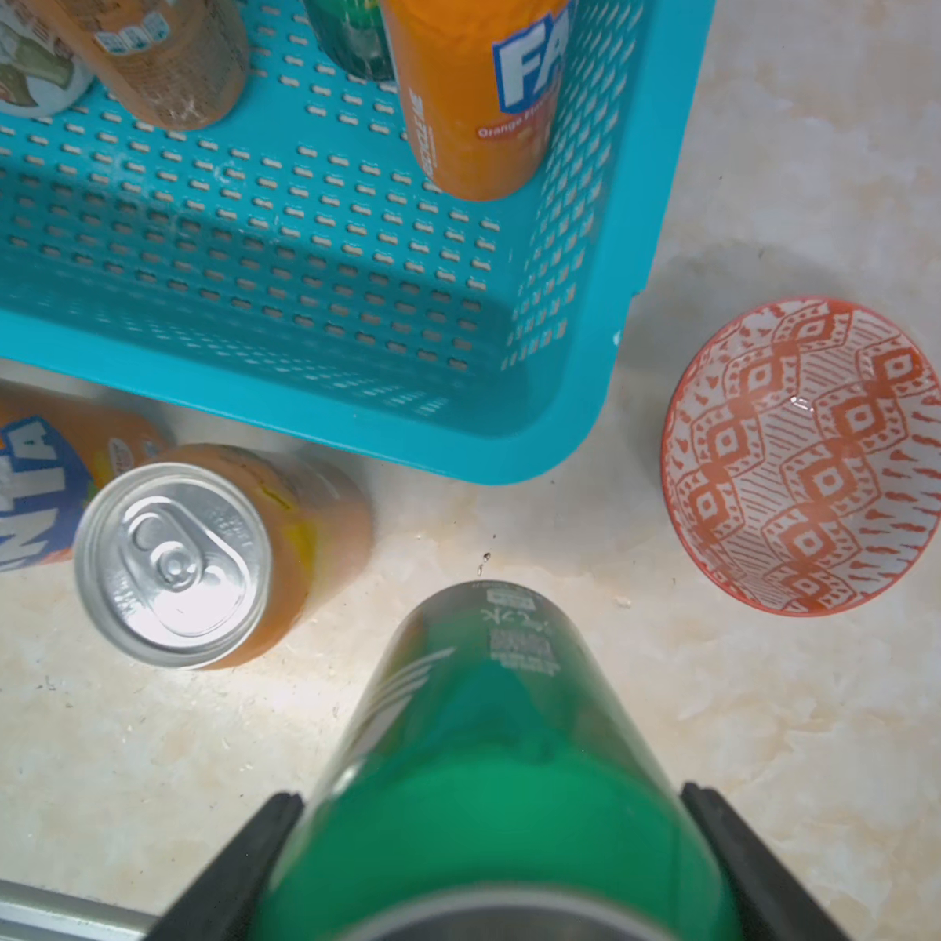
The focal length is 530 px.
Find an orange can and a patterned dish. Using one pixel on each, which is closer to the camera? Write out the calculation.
Orange can: at (476, 56), depth ~ 15.4 cm
Patterned dish: at (805, 436), depth ~ 24.2 cm
Compare the depths: 15.4 < 24.2
Closer: orange can
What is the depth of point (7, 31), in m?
0.20
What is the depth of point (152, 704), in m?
0.26
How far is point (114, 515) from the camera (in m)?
0.14
